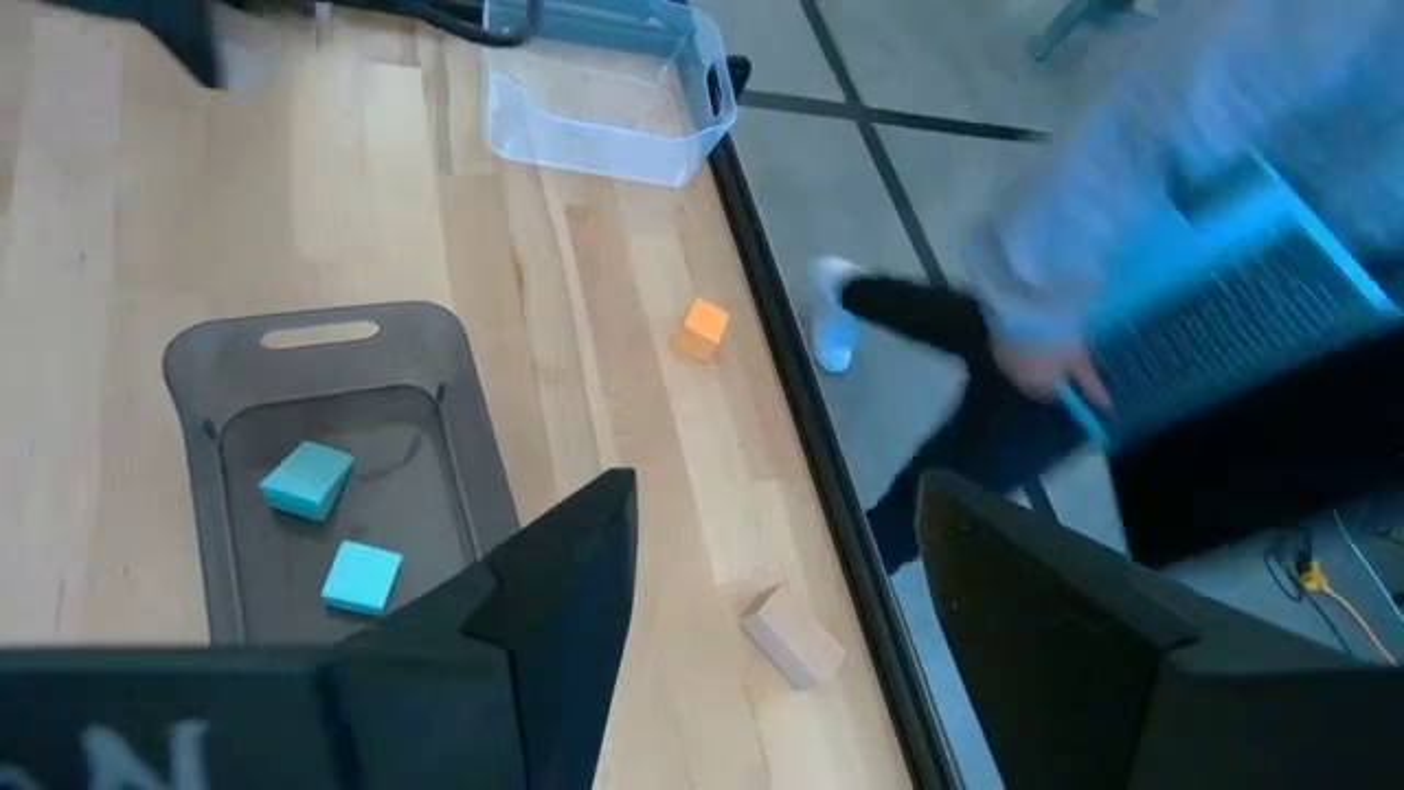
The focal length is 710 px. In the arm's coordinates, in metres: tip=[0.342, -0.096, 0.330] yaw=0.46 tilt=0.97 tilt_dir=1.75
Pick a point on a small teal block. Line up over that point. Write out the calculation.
Small teal block: at (299, 486)
Going straight down, the gripper lands at: (479, 738)
Gap right in the image ≈ -0.116 m
Gap up in the image ≈ 0.111 m
Image right, in the arm's axes = (cos(yaw), sin(yaw)) = (cos(0.46), sin(0.46)) = (0.896, 0.444)
Image up, in the arm's axes = (-sin(yaw), cos(yaw)) = (-0.444, 0.896)
Move = gap right · image right + gap up · image up = -0.116 · (0.896, 0.444) + 0.111 · (-0.444, 0.896) = (-0.153, 0.048) m
New position = tip + move = (0.342, -0.096) + (-0.153, 0.048) = (0.189, -0.048) m
Distance to move = √((-0.153)² + 0.048²) = 0.160 m
Lined up to begin with (within 0.02 m)? 0.160 ≥ 0.02, so no
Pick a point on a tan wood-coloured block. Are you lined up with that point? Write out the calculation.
Tan wood-coloured block: at (801, 648)
Going straight down, the gripper lands at: (479, 738)
Gap right in the image ≈ 0.187 m
Gap up in the image ≈ 0.058 m
Image right, in the arm's axes = (cos(yaw), sin(yaw)) = (cos(0.46), sin(0.46)) = (0.896, 0.444)
Image up, in the arm's axes = (-sin(yaw), cos(yaw)) = (-0.444, 0.896)
Move = gap right · image right + gap up · image up = 0.187 · (0.896, 0.444) + 0.058 · (-0.444, 0.896) = (0.142, 0.135) m
New position = tip + move = (0.342, -0.096) + (0.142, 0.135) = (0.484, 0.039) m
Distance to move = √(0.142² + 0.135²) = 0.196 m
Lined up (within 0.02 m)? 0.196 ≥ 0.02, so no
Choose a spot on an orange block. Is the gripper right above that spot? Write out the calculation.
Orange block: at (705, 321)
Going straight down, the gripper lands at: (479, 738)
Gap right in the image ≈ 0.114 m
Gap up in the image ≈ 0.285 m
Image right, in the arm's axes = (cos(yaw), sin(yaw)) = (cos(0.46), sin(0.46)) = (0.896, 0.444)
Image up, in the arm's axes = (-sin(yaw), cos(yaw)) = (-0.444, 0.896)
Move = gap right · image right + gap up · image up = 0.114 · (0.896, 0.444) + 0.285 · (-0.444, 0.896) = (-0.024, 0.306) m
New position = tip + move = (0.342, -0.096) + (-0.024, 0.306) = (0.318, 0.210) m
Distance to move = √((-0.024)² + 0.306²) = 0.307 m
Lined up (within 0.02 m)? 0.307 ≥ 0.02, so no
